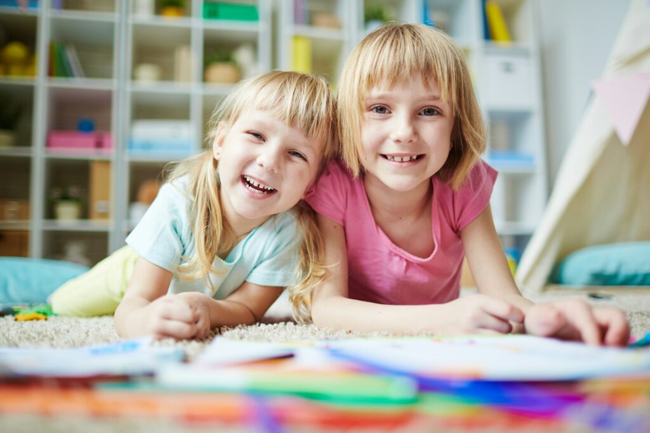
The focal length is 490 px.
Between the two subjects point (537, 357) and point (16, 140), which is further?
point (16, 140)

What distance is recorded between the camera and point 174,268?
0.80 meters

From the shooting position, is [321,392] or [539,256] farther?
[539,256]

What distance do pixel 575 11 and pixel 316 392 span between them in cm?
304

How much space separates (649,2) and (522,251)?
1.60m

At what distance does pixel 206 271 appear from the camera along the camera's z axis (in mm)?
807

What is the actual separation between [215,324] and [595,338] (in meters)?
0.48

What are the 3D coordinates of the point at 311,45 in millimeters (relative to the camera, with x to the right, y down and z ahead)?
(-74, -926, 2635)

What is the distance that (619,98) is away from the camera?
1539 millimetres

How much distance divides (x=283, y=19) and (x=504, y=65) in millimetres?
1233

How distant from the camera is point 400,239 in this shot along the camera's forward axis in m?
0.90

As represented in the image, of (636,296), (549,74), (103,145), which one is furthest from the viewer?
(549,74)

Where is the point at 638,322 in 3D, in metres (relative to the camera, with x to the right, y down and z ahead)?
(0.51, 0.17, 0.79)

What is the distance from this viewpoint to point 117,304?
109cm

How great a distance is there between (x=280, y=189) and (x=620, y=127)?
4.22ft

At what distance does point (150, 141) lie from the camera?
2.39 metres

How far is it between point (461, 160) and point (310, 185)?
27cm

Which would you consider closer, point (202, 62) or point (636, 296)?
point (636, 296)

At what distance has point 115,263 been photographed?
1095mm

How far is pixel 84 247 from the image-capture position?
8.48ft

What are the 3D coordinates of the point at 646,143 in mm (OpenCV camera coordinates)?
(1109, -251, 1679)

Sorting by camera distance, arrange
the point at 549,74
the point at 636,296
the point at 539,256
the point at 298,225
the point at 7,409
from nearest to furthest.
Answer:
the point at 7,409, the point at 298,225, the point at 636,296, the point at 539,256, the point at 549,74

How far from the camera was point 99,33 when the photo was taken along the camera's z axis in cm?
255
